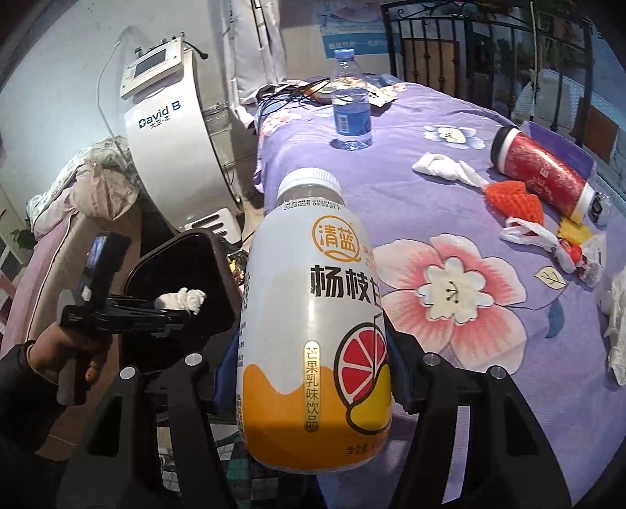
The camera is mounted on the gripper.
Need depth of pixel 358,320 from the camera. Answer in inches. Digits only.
3.1
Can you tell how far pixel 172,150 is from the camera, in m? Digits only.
0.776
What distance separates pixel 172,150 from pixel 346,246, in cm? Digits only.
98.3
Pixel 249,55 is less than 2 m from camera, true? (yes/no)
yes
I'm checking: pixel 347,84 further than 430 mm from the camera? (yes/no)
no
